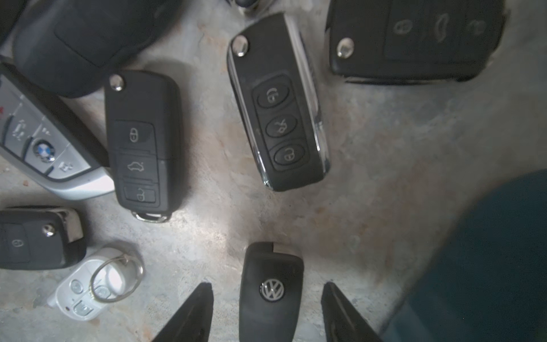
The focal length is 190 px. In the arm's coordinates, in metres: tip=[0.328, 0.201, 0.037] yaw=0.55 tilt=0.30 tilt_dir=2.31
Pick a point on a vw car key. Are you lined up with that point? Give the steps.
Vw car key: pixel (271, 311)
Going straight down, the gripper lands at: (267, 281)
Offset right in the image: about 0.003 m
Offset up in the image: about -0.017 m
Image right, in the arm's axes = (cos(yaw), sin(yaw)) = (cos(0.55), sin(0.55)) = (0.853, 0.523)
Image up, in the arm's axes = (-sin(yaw), cos(yaw)) = (-0.523, 0.853)
Move = offset right * image right + offset up * image up = 0.003 * (0.853, 0.523) + (-0.017) * (-0.523, 0.853) = (0.011, -0.013) m
Goal = tip + move = (0.328, 0.201) + (0.011, -0.013) = (0.339, 0.188) m
Length of the move = sqrt(0.011^2 + (-0.013)^2) = 0.017 m
Lined up (within 0.02 m)? 0.017 < 0.02, so yes
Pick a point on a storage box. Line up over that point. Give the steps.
Storage box: pixel (488, 251)
Going straight down, the gripper lands at: (267, 281)
Offset right in the image: about 0.103 m
Offset up in the image: about 0.021 m
Image right, in the arm's axes = (cos(yaw), sin(yaw)) = (cos(0.55), sin(0.55)) = (0.853, 0.523)
Image up, in the arm's axes = (-sin(yaw), cos(yaw)) = (-0.523, 0.853)
Move = offset right * image right + offset up * image up = 0.103 * (0.853, 0.523) + 0.021 * (-0.523, 0.853) = (0.077, 0.072) m
Goal = tip + move = (0.328, 0.201) + (0.077, 0.072) = (0.405, 0.273) m
Length of the move = sqrt(0.077^2 + 0.072^2) = 0.105 m
Lined up before moving (within 0.02 m)? 0.105 >= 0.02, so no
